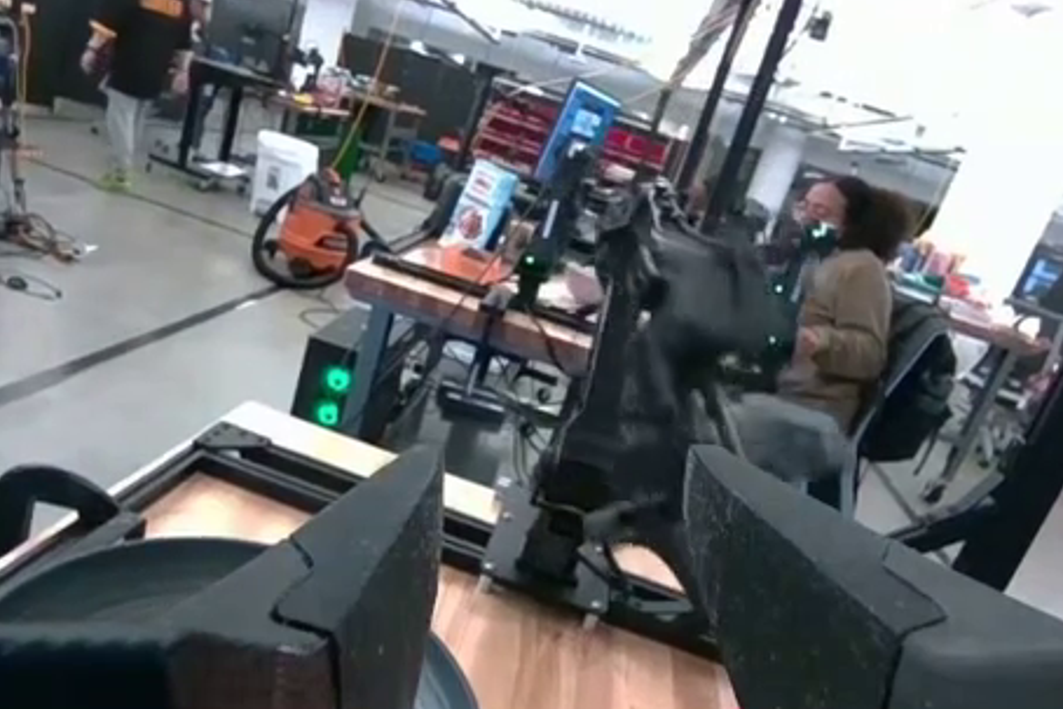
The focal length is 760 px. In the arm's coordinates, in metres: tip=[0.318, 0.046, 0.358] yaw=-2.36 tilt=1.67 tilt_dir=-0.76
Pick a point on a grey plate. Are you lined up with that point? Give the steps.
Grey plate: pixel (106, 602)
Where the gripper would land if it went straight down: below the image
Offset right in the image ~ -0.136 m
Offset up in the image ~ 0.185 m
Image right, in the arm's axes = (cos(yaw), sin(yaw)) = (cos(-2.36), sin(-2.36)) = (-0.710, -0.704)
Image up, in the arm's axes = (-sin(yaw), cos(yaw)) = (0.704, -0.710)
Move = offset right * image right + offset up * image up = -0.136 * (-0.710, -0.704) + 0.185 * (0.704, -0.710) = (0.227, -0.036) m
New position = tip + move = (0.318, 0.046) + (0.227, -0.036) = (0.545, 0.010) m
Distance to move = sqrt(0.227**2 + (-0.036)**2) = 0.230 m
Lined up (within 0.02 m)? 0.230 >= 0.02, so no
